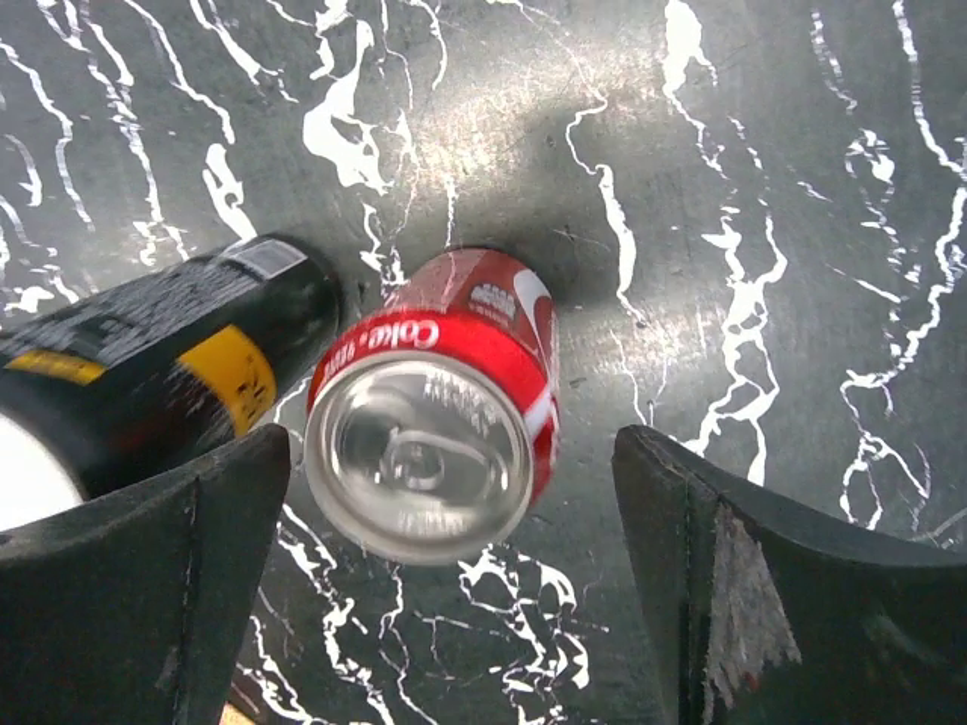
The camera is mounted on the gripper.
- the red Coke can seen at (431, 431) lateral displacement relative to the gripper: left: 0.4 centimetres
- finger-to-black can seen at (142, 376) gap: 7.2 centimetres
- the red Coke can seen at (431, 431) depth (from camera): 13.3 centimetres
